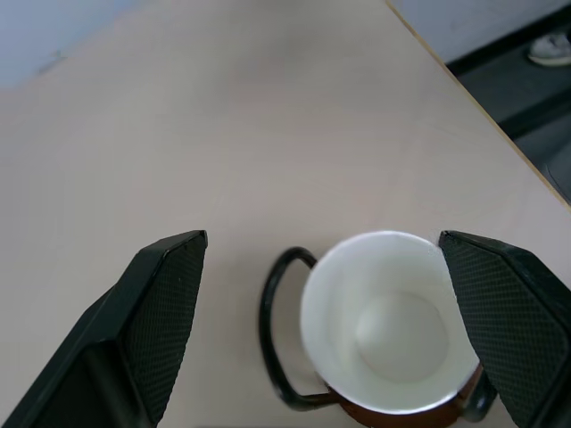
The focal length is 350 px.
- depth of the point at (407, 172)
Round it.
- 27 centimetres.
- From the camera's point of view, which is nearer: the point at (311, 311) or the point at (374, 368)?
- The point at (311, 311).
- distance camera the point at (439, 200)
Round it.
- 26 centimetres.
